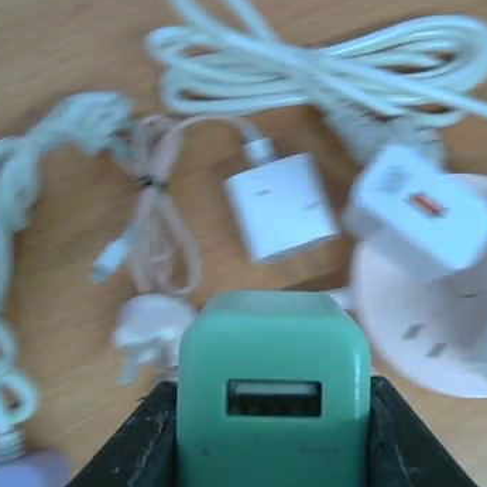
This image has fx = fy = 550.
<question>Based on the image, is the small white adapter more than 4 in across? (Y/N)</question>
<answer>N.</answer>
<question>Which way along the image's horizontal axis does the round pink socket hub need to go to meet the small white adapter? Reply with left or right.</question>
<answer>Left.</answer>
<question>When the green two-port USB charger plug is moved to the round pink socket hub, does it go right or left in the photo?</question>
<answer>Right.</answer>
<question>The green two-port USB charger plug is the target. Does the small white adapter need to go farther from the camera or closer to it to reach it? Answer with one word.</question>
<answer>Closer.</answer>
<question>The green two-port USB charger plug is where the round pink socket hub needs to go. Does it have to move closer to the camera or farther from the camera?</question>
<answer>Closer.</answer>
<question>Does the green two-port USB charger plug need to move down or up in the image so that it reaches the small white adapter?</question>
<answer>Up.</answer>
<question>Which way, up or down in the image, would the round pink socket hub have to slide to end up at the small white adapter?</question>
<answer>Up.</answer>
